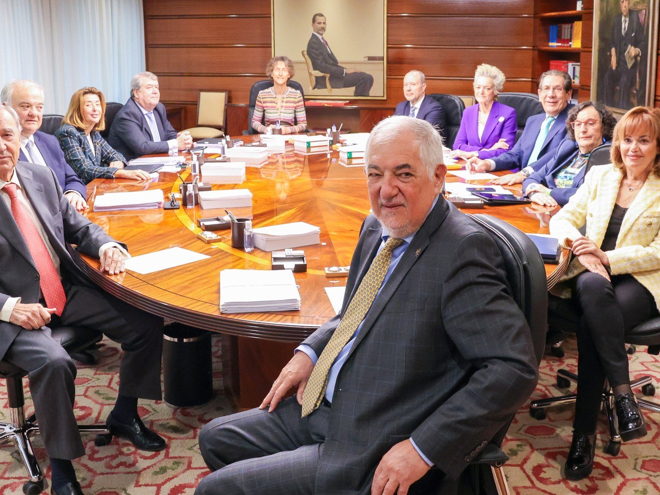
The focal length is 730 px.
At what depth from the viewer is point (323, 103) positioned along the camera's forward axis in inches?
346

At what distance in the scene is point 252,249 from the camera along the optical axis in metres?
2.75

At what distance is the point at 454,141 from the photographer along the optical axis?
19.1ft

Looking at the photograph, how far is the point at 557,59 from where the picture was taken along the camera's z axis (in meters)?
8.82

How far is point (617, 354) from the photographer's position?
258cm

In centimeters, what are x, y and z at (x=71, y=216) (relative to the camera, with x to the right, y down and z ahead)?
(-103, -12, 287)

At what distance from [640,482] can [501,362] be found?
144cm

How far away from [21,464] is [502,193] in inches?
98.3

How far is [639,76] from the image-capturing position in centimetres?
603

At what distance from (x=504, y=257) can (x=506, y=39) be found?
779 cm

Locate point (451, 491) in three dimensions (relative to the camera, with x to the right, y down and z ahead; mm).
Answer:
(263, 529, 1578)

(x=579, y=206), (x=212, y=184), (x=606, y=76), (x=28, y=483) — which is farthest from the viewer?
(x=606, y=76)

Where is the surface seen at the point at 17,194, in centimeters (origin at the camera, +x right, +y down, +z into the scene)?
(-114, -19, 263)

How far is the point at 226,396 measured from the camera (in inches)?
127

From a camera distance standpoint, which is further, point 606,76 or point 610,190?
point 606,76

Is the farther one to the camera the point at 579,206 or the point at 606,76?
the point at 606,76

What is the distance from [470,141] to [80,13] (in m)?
4.38

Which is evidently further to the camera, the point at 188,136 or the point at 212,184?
the point at 188,136

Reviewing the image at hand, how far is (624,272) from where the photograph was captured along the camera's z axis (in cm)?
276

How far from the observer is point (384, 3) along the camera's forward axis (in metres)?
8.75

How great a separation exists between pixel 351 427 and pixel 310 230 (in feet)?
4.29

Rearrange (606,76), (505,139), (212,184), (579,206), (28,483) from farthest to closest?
(606,76), (505,139), (212,184), (579,206), (28,483)

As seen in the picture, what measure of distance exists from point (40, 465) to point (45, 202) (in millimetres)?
982
